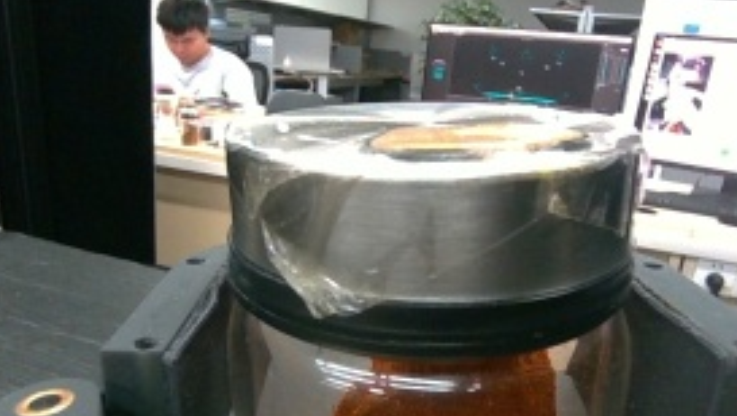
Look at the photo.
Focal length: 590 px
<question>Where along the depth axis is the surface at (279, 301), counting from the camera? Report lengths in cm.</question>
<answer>It's 7.0 cm away.</answer>
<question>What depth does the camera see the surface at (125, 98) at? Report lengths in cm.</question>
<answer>Close to 131.3 cm.</answer>
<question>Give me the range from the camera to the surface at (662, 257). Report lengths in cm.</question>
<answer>127.1 cm or so.</answer>
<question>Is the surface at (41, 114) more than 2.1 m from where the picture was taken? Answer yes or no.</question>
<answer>No</answer>
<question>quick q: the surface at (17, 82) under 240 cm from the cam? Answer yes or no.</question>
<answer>Yes</answer>
